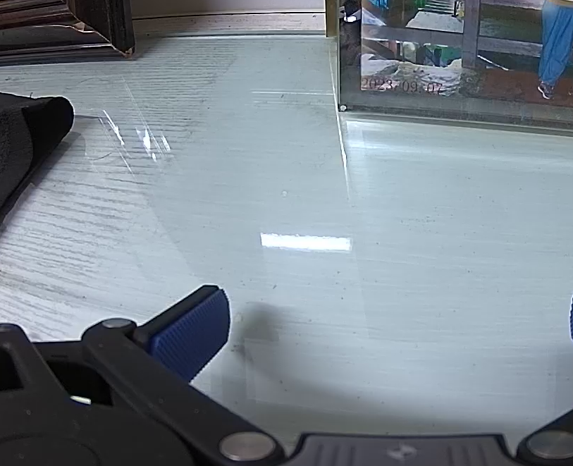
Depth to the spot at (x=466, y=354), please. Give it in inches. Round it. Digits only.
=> 6
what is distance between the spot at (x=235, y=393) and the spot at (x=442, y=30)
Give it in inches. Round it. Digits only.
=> 7
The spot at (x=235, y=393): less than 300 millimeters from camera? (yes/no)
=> yes
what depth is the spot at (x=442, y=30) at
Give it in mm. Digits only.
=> 206
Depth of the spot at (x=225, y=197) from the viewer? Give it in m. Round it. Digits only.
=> 0.22
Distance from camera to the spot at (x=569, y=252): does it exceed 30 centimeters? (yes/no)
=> no
